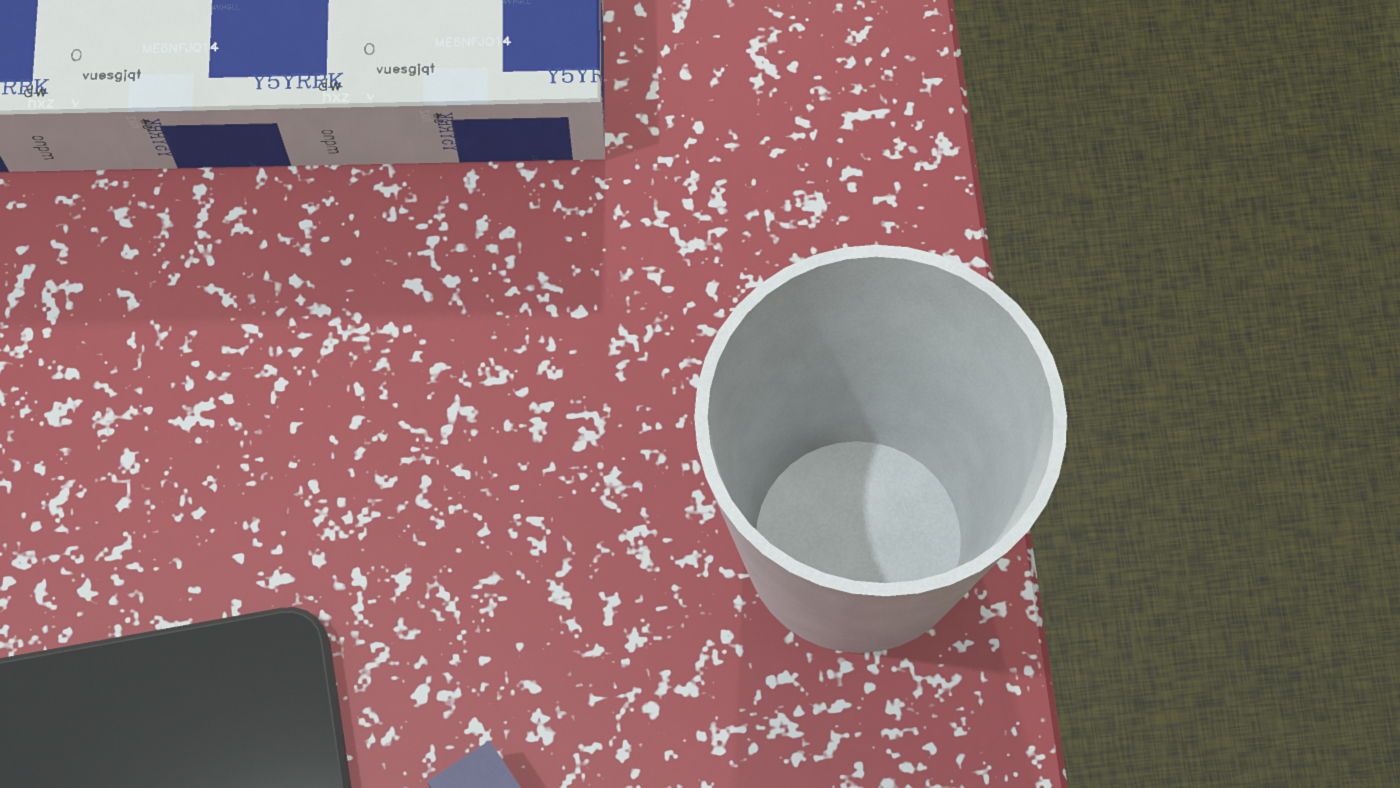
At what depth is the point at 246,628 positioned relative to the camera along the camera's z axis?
70.6cm

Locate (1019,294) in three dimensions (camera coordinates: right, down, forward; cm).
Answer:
(20.4, -6.4, 174.5)

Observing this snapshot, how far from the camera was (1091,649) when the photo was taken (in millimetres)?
1665

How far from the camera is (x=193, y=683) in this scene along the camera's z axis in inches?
27.60

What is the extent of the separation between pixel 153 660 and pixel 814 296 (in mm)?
198

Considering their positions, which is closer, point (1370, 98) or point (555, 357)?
point (555, 357)

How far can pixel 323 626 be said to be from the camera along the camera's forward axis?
708 millimetres

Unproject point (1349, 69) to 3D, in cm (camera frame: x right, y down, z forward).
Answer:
(42.8, -21.4, 179.9)

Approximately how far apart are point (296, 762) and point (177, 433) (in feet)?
0.326

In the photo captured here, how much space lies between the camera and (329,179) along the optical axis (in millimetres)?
758

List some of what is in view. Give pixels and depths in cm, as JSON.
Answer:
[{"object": "cup", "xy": [877, 439], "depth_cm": 72.5}]

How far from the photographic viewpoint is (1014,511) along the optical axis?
0.648 m

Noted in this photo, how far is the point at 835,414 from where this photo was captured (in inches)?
28.03

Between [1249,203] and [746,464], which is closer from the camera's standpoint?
[746,464]

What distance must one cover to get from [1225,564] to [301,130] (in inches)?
41.53

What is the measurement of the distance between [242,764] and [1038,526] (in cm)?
105.0

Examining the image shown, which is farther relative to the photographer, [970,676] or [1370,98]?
[1370,98]

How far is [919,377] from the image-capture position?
2.259ft
